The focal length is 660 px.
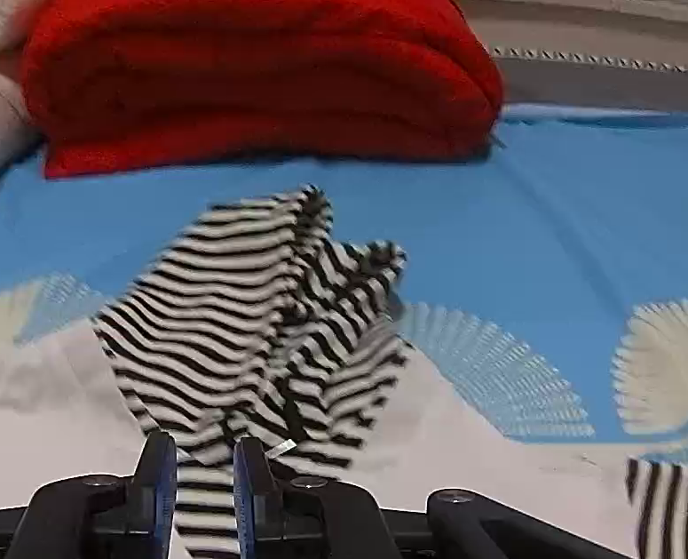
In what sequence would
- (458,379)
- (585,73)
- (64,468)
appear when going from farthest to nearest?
(585,73) > (458,379) > (64,468)

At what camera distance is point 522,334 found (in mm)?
518

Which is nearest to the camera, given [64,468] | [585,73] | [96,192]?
[64,468]

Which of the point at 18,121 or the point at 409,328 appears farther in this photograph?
the point at 18,121

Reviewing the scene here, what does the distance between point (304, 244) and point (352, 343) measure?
0.360ft

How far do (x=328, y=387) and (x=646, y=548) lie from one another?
0.777 feet

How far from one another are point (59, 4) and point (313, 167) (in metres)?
0.36

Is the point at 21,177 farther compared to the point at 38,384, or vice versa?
the point at 21,177

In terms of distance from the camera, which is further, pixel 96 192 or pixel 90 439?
pixel 96 192

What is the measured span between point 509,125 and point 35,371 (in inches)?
27.46

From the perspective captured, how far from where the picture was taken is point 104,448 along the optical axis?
39.6 centimetres

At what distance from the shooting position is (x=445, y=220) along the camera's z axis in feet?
2.19

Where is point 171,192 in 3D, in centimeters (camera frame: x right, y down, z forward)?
(-18.9, -9.7, 71.3)

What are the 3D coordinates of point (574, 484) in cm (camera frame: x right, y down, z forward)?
(14.7, 12.3, 37.9)

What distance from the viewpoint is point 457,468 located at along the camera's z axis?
390 millimetres

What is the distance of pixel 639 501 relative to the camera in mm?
360

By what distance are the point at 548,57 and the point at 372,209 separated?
2.274 feet

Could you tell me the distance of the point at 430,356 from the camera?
0.49m

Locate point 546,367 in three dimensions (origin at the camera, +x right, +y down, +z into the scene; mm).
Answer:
(155, 64, 483)

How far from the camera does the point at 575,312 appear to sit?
0.54 m

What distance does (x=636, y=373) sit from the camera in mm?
475

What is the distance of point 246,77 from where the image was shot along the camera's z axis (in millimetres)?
709

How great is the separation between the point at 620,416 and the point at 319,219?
0.980 feet
